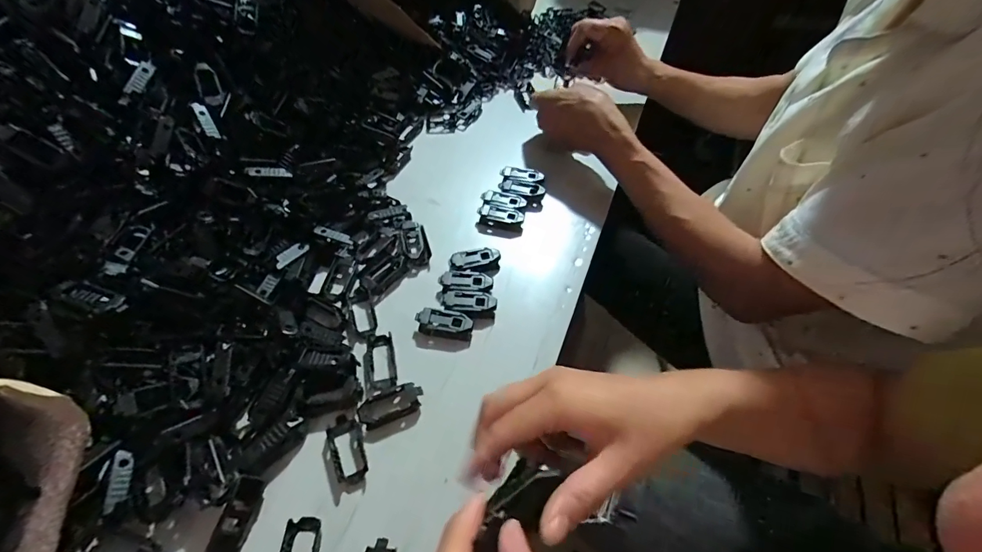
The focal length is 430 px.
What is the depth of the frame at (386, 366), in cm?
35.8
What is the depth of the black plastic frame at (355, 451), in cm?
31.6
